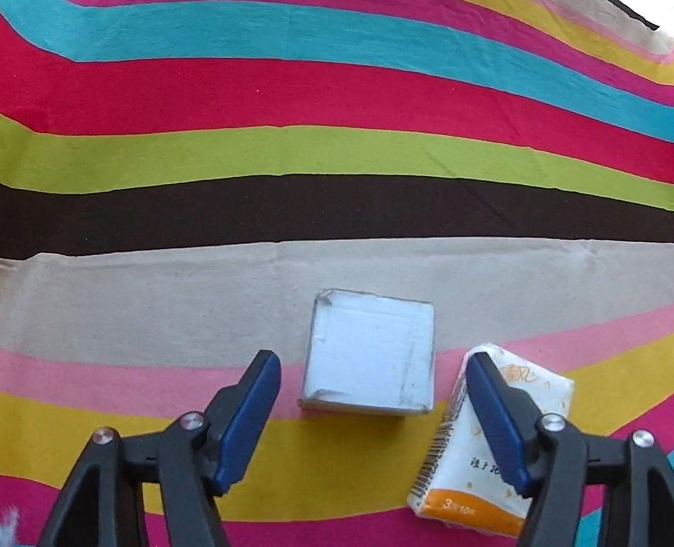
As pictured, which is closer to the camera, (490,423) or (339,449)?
(490,423)

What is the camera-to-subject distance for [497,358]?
11.8 centimetres

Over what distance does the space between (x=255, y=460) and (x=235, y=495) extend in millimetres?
19

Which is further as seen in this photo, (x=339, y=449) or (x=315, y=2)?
(x=315, y=2)

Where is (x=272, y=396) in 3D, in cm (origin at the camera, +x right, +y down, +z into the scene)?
(-2.2, 4.1, 10.7)

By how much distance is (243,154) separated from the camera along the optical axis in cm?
18.5

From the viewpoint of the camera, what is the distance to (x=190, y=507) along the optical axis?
49 mm

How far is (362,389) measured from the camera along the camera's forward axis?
4.04 inches

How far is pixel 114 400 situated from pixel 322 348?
105 millimetres

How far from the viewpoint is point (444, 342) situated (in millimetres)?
146

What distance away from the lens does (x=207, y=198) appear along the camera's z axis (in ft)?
0.562

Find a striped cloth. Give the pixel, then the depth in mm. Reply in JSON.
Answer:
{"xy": [369, 109], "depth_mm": 209}

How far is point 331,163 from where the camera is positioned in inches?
7.41

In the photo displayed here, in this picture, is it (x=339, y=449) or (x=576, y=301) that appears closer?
(x=339, y=449)

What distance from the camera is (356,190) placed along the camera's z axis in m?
0.182

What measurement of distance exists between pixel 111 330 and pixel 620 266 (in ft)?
1.038

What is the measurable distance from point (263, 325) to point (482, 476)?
108 millimetres

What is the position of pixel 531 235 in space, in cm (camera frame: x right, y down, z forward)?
(11.8, -2.3, 17.9)
